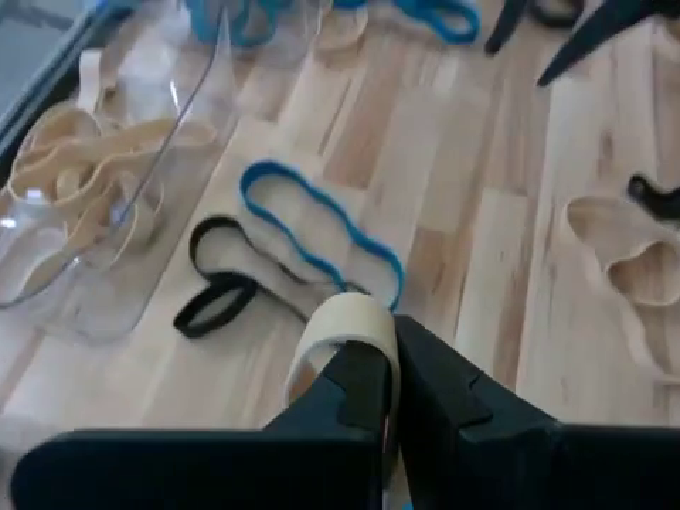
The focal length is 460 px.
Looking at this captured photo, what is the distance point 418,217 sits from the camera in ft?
1.15

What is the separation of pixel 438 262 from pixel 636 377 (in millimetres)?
150

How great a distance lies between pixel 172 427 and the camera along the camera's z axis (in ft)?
0.93

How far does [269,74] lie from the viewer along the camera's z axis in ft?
1.36

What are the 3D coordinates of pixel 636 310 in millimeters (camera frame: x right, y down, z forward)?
(209, 39, 316)

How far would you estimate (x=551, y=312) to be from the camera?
1.036 ft

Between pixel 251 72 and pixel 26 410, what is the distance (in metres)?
0.31

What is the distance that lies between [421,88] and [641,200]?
20.1cm

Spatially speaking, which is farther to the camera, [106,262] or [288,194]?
[288,194]

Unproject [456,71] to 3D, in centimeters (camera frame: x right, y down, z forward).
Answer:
(10.7, -16.7, 41.7)

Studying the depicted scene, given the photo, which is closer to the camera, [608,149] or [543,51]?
[608,149]

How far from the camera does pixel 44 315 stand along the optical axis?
0.31m

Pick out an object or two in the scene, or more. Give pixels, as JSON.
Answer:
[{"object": "blue band", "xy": [316, 225]}, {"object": "tan rubber band", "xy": [349, 325]}, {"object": "black band", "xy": [221, 276]}]

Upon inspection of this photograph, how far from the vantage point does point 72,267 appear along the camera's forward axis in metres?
0.32

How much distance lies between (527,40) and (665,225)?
0.22m

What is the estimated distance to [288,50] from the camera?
1.401 feet

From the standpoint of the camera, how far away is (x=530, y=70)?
41.7 cm

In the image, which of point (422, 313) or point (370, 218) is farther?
point (370, 218)
